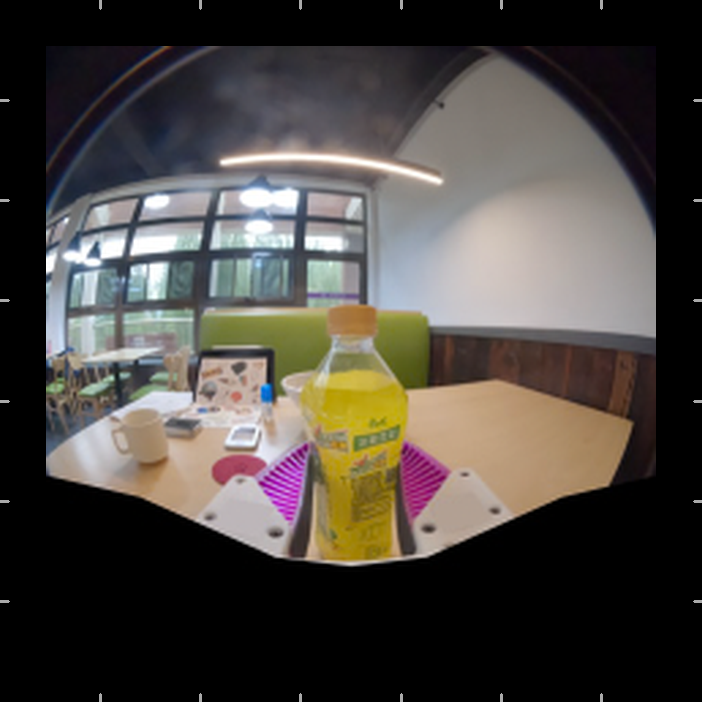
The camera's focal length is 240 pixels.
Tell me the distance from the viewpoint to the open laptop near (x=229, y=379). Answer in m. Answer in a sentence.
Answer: Relative to the camera, the open laptop near (x=229, y=379) sits at a depth of 0.60 metres.
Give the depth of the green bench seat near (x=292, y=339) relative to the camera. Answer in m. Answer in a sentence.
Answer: The camera's distance to the green bench seat near (x=292, y=339) comes out to 1.23 metres.
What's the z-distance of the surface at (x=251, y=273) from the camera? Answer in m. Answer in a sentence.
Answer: The surface at (x=251, y=273) appears at a camera distance of 2.64 metres.
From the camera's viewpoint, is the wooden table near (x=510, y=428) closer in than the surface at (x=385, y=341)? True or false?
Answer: true
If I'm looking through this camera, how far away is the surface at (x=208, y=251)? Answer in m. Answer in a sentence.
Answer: Seen from the camera, the surface at (x=208, y=251) lies at a depth of 2.35 metres.
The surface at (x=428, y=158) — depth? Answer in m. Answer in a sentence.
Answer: Relative to the camera, the surface at (x=428, y=158) sits at a depth of 1.52 metres.
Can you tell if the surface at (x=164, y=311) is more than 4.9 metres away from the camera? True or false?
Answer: false
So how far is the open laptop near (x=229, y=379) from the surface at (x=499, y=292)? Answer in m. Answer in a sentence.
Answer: A string stretched from the open laptop near (x=229, y=379) to the surface at (x=499, y=292) would measure 1.31 metres.
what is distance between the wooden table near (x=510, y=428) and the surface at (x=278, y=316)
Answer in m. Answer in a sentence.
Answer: The distance separating the wooden table near (x=510, y=428) and the surface at (x=278, y=316) is roughly 1.13 metres.
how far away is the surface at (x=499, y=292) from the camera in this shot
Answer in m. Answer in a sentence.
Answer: From the viewpoint of this photo, the surface at (x=499, y=292) is 1.10 metres away.
